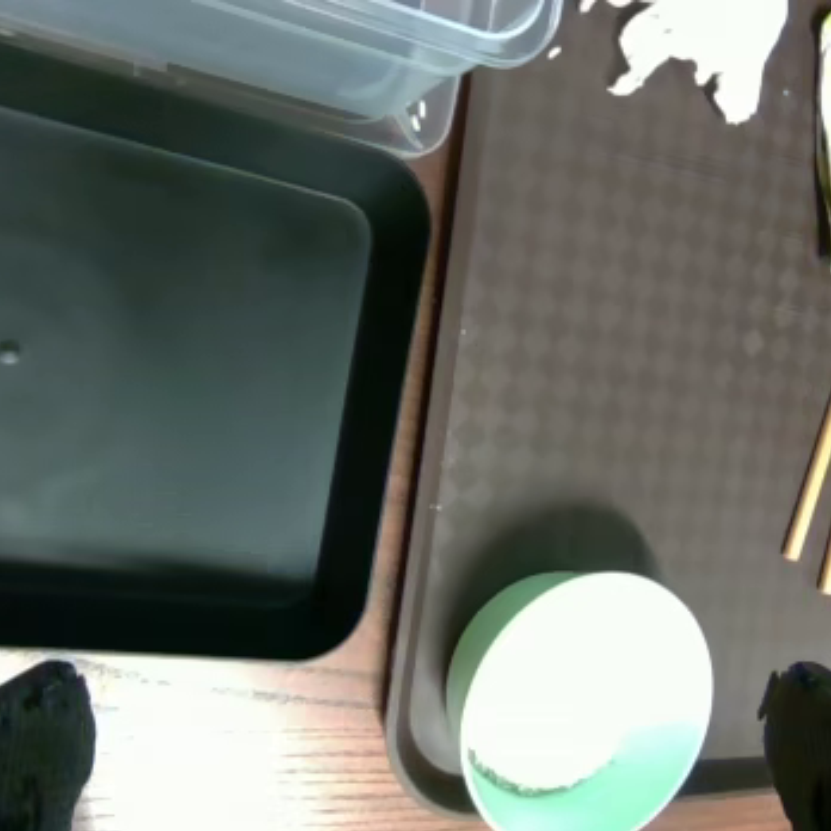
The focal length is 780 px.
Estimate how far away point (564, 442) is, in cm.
35.4
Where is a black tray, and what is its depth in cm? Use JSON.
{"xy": [41, 285], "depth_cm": 27.3}
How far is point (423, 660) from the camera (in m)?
0.335
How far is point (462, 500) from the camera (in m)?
0.338
